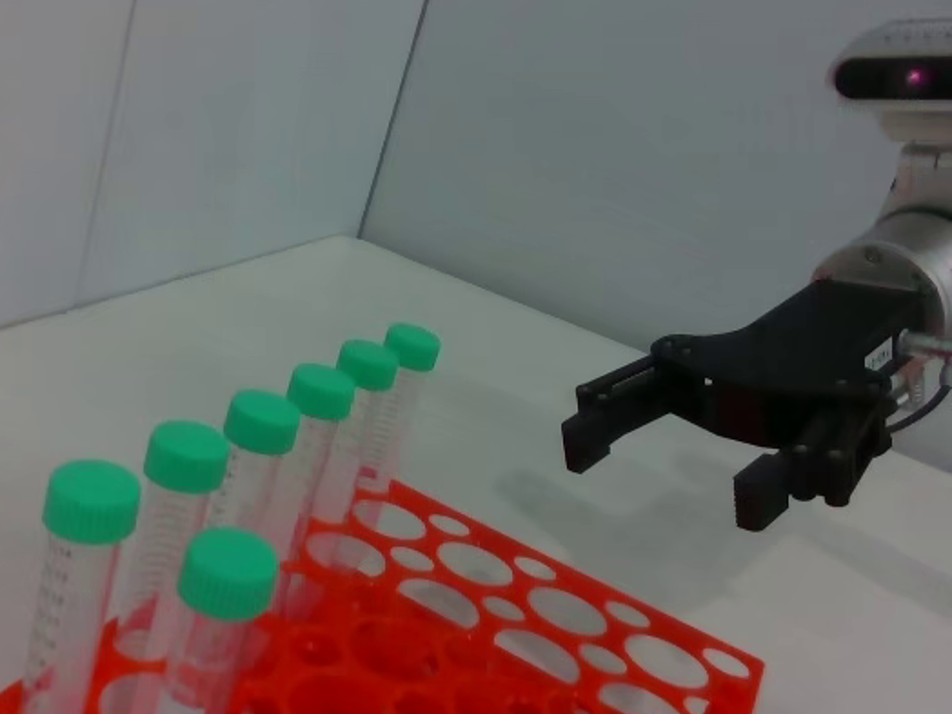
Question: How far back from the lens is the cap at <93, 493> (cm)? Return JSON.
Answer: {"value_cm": 24.3}

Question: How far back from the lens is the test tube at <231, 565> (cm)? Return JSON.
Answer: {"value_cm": 23.4}

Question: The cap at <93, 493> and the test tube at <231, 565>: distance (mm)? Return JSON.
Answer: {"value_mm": 35}

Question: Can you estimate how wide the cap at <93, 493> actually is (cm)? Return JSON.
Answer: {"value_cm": 1.9}

